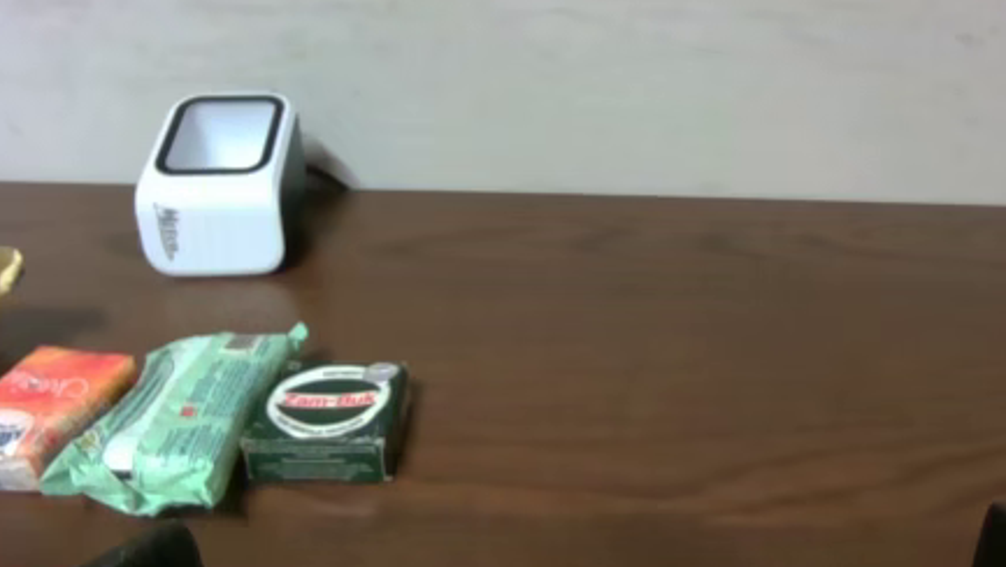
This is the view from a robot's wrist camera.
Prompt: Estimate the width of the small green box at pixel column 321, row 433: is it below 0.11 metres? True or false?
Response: True.

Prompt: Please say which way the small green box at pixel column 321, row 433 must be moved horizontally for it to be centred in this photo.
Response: Right.

